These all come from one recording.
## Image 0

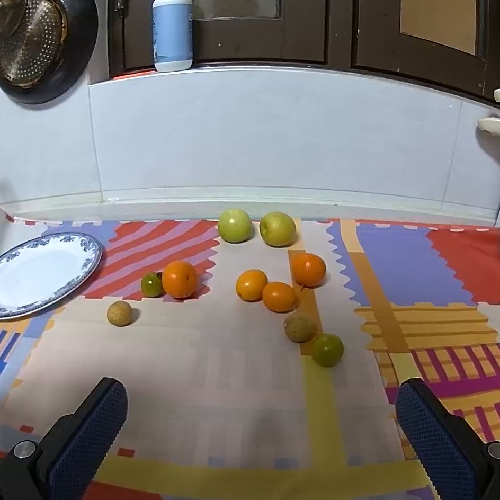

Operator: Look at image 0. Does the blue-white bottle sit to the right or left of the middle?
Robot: Left.
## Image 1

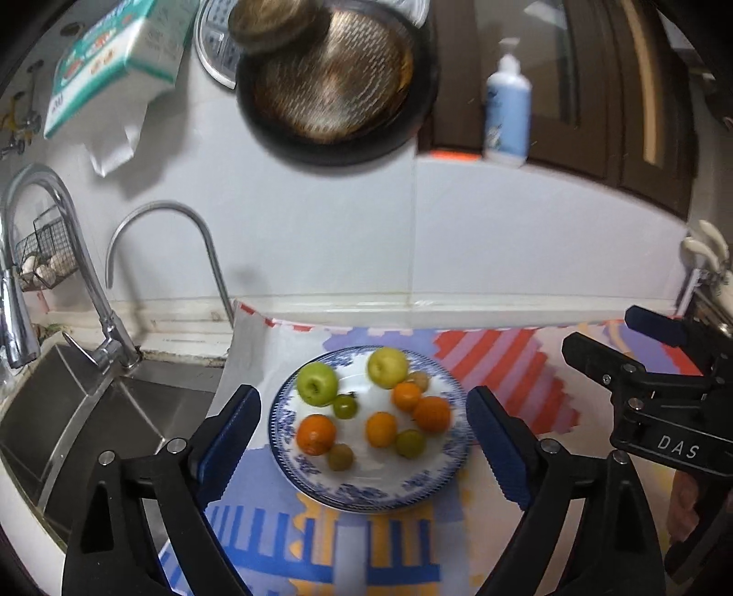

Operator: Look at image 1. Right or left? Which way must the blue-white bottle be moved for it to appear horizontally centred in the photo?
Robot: Left.
